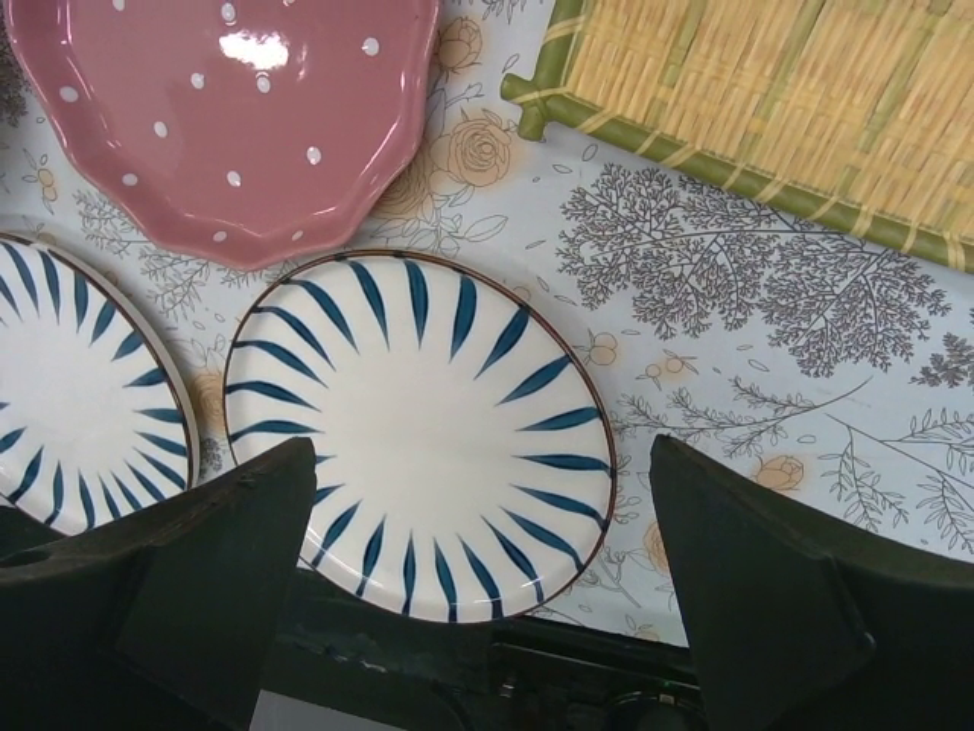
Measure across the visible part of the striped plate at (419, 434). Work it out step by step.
Real span ≈ 20.0 cm
Edges: (310, 263), (536, 607)
Span in the image = √((536 - 310)² + (607 - 263)²) = 412 px
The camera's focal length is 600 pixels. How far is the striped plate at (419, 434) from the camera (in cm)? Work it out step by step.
Distance from the camera = focal length × real span / span in the image = 600 × 20.0 / 412 = 29.1 cm
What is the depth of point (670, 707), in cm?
30.2
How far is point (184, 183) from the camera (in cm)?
27.5
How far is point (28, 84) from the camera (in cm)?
29.0
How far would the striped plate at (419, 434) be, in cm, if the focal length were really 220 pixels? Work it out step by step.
Distance from the camera = focal length × real span / span in the image = 220 × 20.0 / 412 = 10.7 cm
